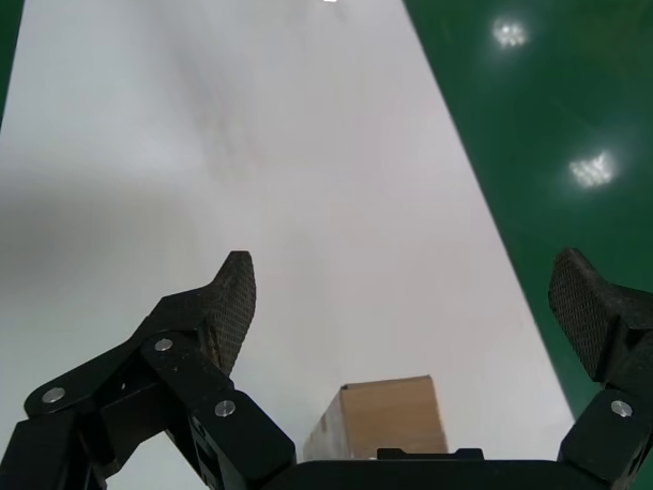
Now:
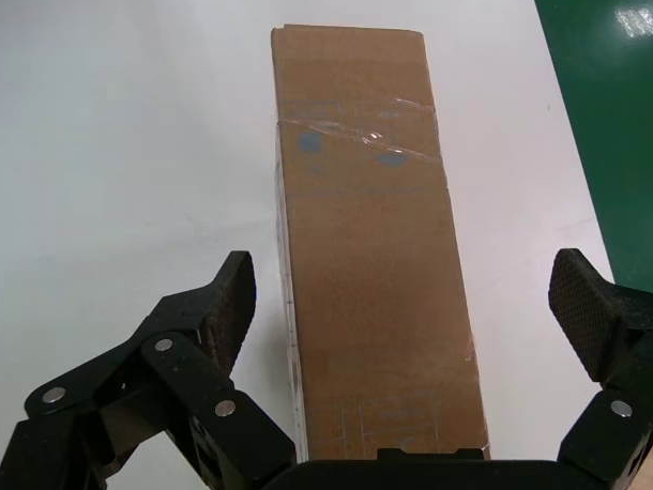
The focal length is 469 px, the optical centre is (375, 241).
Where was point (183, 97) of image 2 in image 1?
[246, 358]
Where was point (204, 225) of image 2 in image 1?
hidden
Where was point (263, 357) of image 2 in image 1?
out of view
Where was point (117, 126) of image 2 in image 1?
hidden
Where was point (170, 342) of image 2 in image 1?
on the gripper
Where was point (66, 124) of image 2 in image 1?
hidden
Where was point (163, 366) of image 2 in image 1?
on the gripper
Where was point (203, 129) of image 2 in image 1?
[262, 385]
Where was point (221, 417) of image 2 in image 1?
on the gripper
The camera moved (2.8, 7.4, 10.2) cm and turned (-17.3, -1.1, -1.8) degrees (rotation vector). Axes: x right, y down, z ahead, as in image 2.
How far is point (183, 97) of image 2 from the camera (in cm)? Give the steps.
In image 1: (246, 358)
Lens distortion: small
With the camera's turn undone = (246, 358) rotated by (17.3, 1.1, 1.8) degrees = (258, 210)
Disparity in y = 210 − 97 = 113 px
Pixels from centre = 210 − 241 = -31 px
Depth = (focal length × move down − pixels from centre × move ahead) / disparity = (469 × 7.4 − (-31) × 10.2) / 113 = (3470.6 − (-316.2)) / 113 = 3786.8 / 113 = 33.5 cm
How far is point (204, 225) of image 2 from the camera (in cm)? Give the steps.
In image 1: hidden, so can't triangulate
Estimated depth ≈ 31.4 cm
